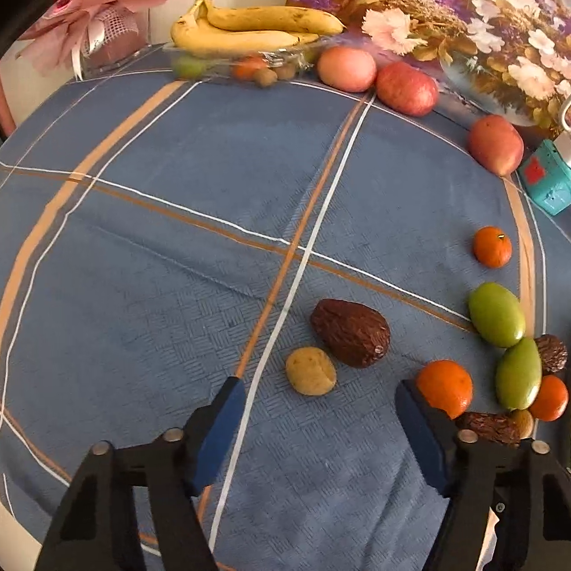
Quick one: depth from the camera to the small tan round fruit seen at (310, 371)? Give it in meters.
The small tan round fruit seen at (310, 371) lies at roughly 0.133 m from the camera.
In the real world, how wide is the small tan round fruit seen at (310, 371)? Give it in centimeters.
From the image, the width of the small tan round fruit seen at (310, 371) is estimated at 2.6 cm.
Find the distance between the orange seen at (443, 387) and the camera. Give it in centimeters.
From where the picture was taken, the orange seen at (443, 387) is about 13.5 cm away.
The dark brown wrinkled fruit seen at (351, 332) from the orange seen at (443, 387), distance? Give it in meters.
The distance from the dark brown wrinkled fruit seen at (351, 332) to the orange seen at (443, 387) is 0.062 m.
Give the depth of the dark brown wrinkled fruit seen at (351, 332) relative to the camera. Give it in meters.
The dark brown wrinkled fruit seen at (351, 332) appears at a camera distance of 0.136 m.
